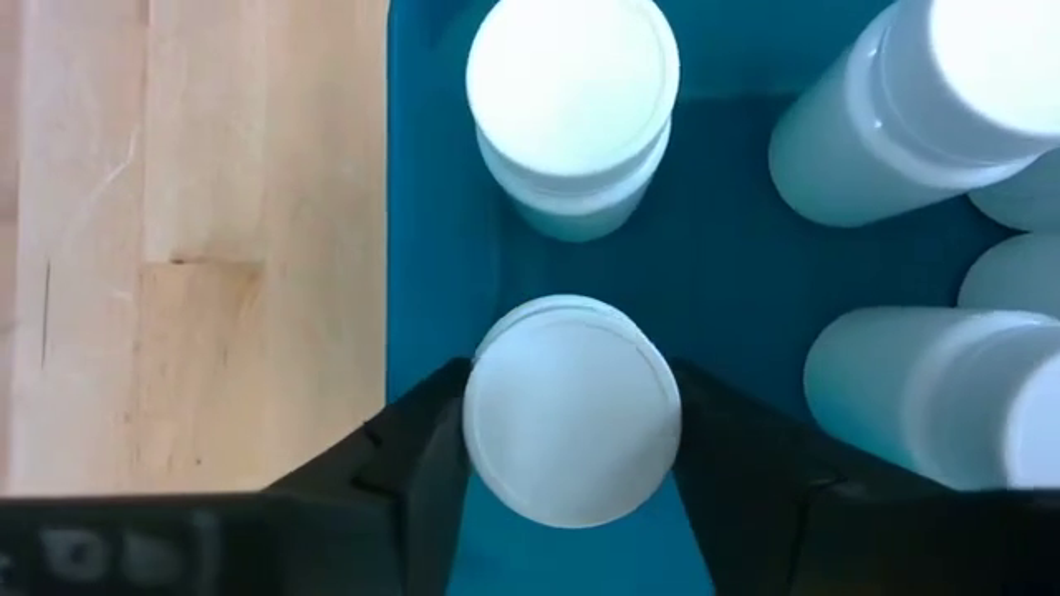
Compared with 4 inches, is the round white cap seen at (x=572, y=399) wider?
=> No
Considering only the image's vertical axis, to reach the bottle seen at (x=925, y=118), which way does the round white cap seen at (x=572, y=399) need to move?
=> up
To bring the round white cap seen at (x=572, y=399) to the bottle seen at (x=925, y=118), should the robot move it toward the left or the right side of the image?
=> right
